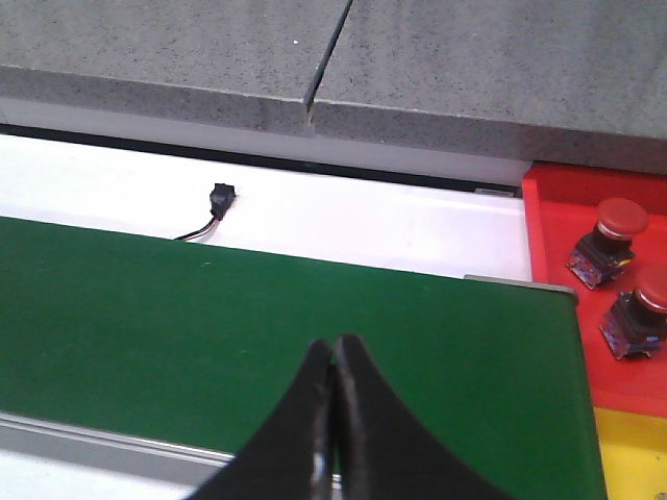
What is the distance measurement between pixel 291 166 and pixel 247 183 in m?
0.053

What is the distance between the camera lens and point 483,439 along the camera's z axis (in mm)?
295

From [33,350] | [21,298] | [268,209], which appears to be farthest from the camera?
[268,209]

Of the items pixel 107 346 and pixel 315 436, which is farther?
pixel 107 346

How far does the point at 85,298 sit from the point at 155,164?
24.3cm

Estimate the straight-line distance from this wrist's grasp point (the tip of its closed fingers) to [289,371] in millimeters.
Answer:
213

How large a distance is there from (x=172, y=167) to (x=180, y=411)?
32.8cm

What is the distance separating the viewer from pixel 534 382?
0.318 meters

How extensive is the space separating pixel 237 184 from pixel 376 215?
0.500ft

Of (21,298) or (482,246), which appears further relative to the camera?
(482,246)

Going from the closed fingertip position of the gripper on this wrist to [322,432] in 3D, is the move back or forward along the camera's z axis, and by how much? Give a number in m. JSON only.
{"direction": "back", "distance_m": 0.040}

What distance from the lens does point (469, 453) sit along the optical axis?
0.289 m

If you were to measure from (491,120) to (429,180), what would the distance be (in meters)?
0.114

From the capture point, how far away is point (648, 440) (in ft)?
1.151

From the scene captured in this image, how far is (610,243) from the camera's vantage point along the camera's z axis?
1.359 feet

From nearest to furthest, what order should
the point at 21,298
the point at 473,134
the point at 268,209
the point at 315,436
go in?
the point at 315,436, the point at 21,298, the point at 473,134, the point at 268,209

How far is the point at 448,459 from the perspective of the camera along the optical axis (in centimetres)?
6.8

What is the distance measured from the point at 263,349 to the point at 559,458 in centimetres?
18.3

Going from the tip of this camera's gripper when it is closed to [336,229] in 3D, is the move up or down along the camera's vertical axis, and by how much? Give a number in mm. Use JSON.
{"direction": "up", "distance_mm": 40}

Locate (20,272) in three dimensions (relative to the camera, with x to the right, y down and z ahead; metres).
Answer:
(-0.224, 0.025, 0.375)

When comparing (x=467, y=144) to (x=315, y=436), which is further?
(x=467, y=144)

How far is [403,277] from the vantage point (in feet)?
1.213

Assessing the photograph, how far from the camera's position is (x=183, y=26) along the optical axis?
23.02 inches

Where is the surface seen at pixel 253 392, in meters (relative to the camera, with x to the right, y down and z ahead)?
(-0.046, 0.094, 0.313)

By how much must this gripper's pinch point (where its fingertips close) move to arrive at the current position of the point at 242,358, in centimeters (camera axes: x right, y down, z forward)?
(-5.9, 4.5, 21.1)

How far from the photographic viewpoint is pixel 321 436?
75 mm

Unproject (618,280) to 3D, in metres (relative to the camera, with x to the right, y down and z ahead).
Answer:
(0.255, 0.038, 0.458)
